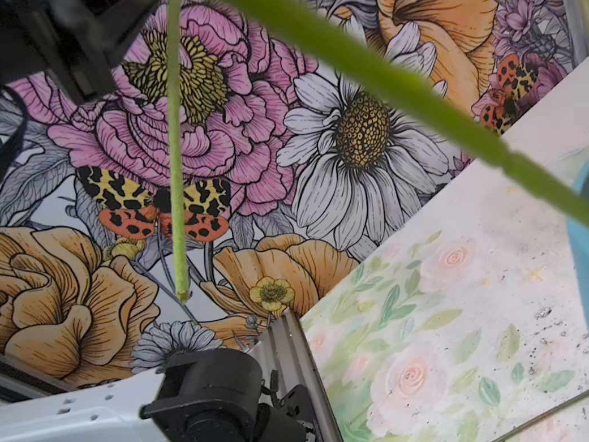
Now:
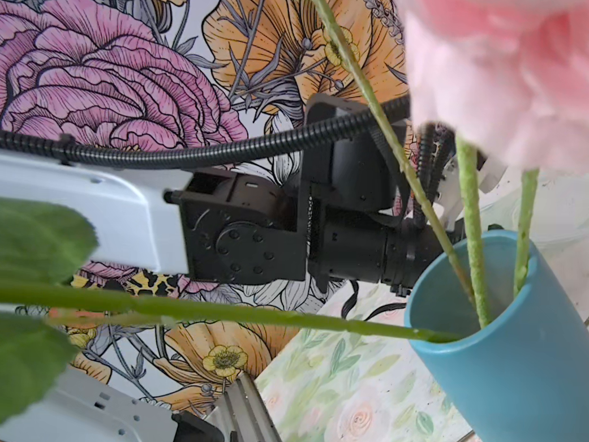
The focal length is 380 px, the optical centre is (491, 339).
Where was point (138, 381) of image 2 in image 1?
[184, 303]
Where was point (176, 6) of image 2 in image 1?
out of view
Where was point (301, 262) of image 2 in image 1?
moved
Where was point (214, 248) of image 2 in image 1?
moved
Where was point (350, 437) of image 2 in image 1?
[400, 394]
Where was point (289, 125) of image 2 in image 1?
[362, 34]
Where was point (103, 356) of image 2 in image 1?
[150, 271]
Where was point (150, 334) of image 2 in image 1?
[199, 254]
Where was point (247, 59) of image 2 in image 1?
out of view
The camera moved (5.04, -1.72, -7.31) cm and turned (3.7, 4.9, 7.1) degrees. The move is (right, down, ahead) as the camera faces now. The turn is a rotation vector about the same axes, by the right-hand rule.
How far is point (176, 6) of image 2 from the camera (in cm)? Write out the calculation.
Match in image 1: out of view, so can't triangulate
Depth by eye ~ 50.8 cm
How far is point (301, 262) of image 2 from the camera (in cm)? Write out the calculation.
Match in image 1: it moved, so can't triangulate
Depth by eye ~ 27.9 cm
